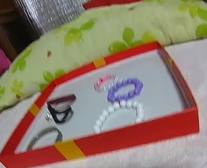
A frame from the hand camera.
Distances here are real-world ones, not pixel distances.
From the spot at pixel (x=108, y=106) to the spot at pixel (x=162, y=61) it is 15 cm.
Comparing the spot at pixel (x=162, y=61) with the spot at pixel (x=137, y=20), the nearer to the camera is the spot at pixel (x=162, y=61).
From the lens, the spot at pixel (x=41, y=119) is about 33 cm away.
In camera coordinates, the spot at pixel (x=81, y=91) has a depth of 36 cm.
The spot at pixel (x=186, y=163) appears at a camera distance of 13 cm.
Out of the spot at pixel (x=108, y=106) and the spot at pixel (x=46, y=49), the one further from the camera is the spot at pixel (x=46, y=49).
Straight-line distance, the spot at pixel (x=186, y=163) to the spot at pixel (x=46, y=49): 50 cm.
